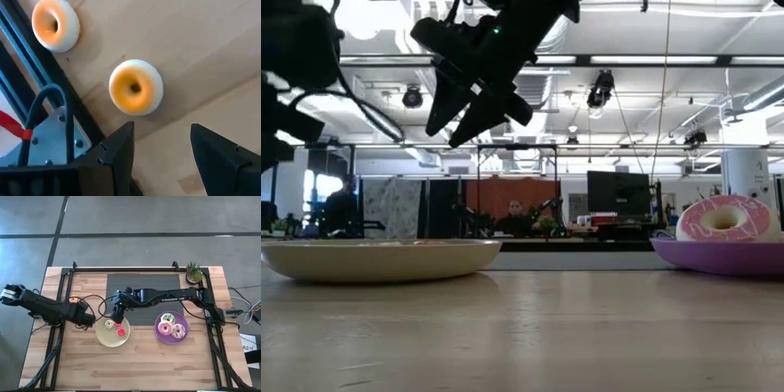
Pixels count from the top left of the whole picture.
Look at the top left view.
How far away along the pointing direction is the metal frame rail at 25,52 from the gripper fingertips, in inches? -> 3.8 in
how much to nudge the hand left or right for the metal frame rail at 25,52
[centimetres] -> left: 14.3 cm
